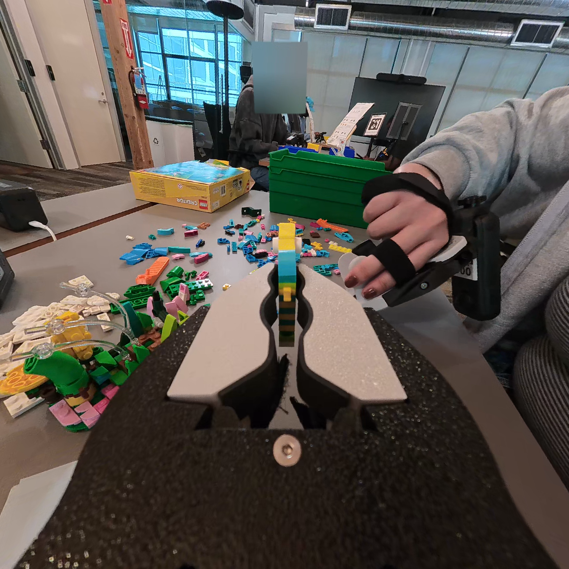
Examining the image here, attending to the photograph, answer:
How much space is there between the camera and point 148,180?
1.730 feet

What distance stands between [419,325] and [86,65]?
5.520 m

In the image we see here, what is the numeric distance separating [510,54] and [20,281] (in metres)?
7.920

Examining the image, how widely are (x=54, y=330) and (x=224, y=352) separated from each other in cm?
11.6

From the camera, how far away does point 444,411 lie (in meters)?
0.061

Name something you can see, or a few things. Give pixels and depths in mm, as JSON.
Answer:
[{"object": "yellow box", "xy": [191, 188], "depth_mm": 516}, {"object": "grey table", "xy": [92, 255], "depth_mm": 333}, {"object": "green plant build", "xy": [61, 372], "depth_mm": 143}]

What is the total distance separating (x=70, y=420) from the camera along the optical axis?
0.501ft

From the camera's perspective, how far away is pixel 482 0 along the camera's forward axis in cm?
350.2

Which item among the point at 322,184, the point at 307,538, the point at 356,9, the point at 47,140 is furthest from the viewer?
the point at 356,9

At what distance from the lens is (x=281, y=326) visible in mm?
121

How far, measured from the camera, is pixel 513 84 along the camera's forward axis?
4910 mm

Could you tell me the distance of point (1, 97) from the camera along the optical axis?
3.024 m

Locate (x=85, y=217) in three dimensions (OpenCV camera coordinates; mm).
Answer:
(-363, -122, 436)

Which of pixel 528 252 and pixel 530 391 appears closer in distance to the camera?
pixel 530 391

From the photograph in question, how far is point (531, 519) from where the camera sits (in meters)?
0.143

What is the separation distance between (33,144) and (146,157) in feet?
5.372

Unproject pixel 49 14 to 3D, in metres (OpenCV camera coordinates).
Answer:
(-2.927, -3.370, 2.975)

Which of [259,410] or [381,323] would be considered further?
[259,410]
